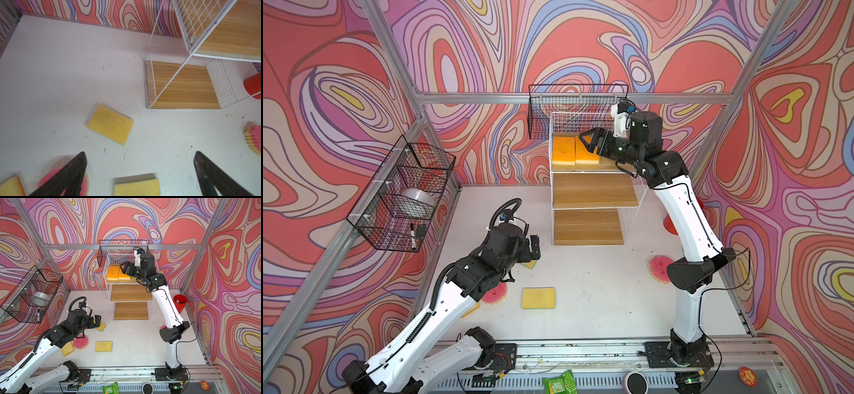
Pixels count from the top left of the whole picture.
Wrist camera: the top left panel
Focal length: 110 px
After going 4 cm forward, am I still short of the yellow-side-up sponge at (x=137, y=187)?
yes
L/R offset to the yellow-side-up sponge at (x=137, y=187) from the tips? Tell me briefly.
Should be 0.5 cm to the left.
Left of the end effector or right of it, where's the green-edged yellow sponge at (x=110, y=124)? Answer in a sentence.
That's left.
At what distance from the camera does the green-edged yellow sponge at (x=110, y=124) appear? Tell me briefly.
Approximately 31.0 cm.
